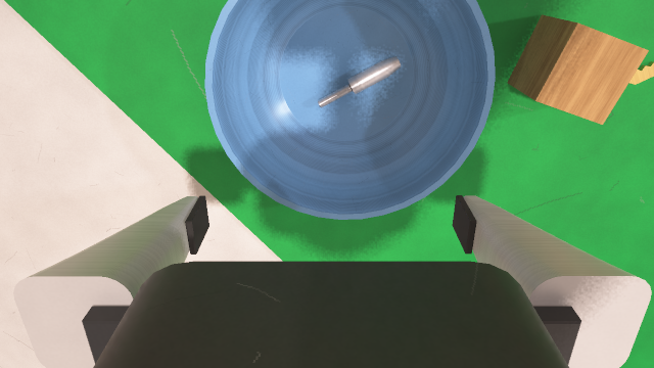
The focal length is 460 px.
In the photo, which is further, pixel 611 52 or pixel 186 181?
pixel 186 181

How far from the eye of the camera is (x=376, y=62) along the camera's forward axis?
21.9cm

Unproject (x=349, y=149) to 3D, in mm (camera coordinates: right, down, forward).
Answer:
(12, -18, 235)

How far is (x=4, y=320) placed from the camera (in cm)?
29.4

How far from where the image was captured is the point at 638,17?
215mm

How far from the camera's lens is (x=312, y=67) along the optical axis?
0.220 m

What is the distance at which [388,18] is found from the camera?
210 millimetres

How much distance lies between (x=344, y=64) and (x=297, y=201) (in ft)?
0.227

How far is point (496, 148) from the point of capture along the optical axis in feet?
0.796

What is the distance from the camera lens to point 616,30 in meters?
0.217

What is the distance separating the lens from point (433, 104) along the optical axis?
0.220 m

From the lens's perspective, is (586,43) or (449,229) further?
(449,229)

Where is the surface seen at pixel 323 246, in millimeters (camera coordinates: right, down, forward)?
(-2, 37, 269)

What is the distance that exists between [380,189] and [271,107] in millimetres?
67

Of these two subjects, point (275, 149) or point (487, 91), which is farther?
point (275, 149)

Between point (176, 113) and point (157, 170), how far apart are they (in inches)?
1.42

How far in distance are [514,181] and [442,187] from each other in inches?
1.54
